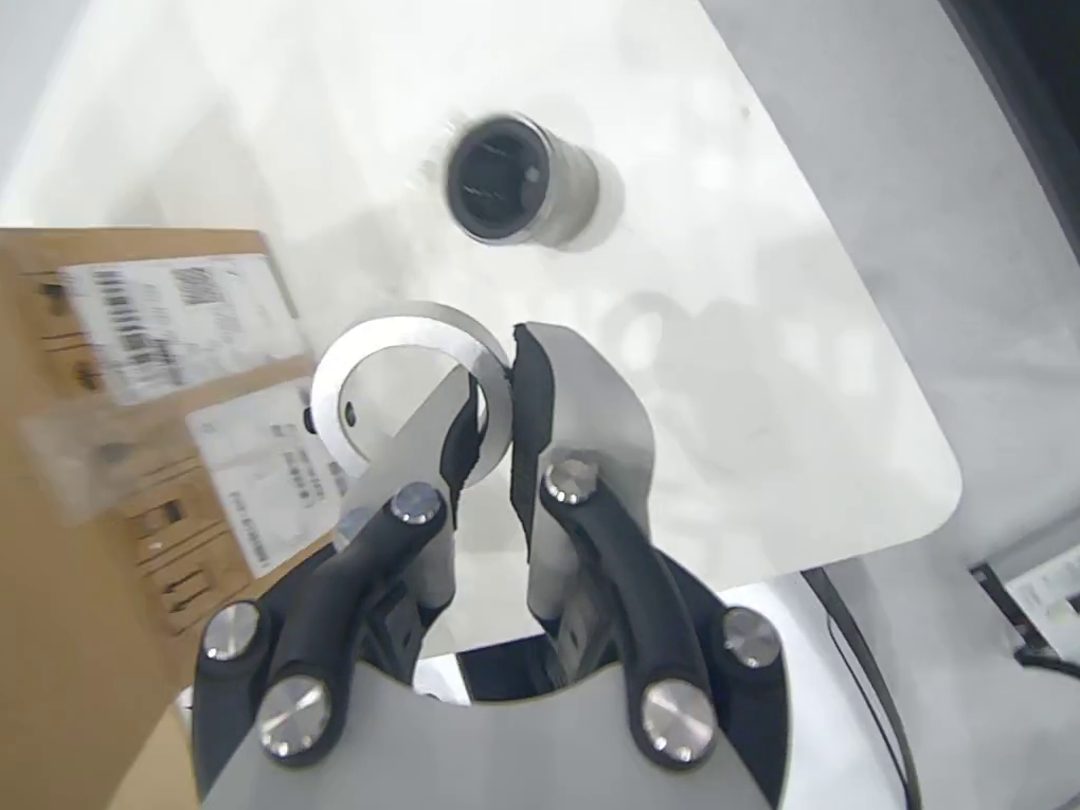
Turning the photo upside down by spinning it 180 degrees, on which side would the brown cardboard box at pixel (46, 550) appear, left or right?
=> Right
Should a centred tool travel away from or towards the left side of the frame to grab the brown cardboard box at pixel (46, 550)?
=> Towards
